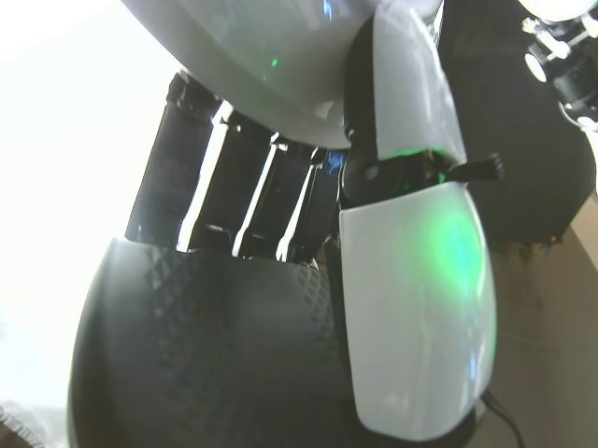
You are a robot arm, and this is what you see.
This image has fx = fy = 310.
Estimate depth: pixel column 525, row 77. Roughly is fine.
33 in

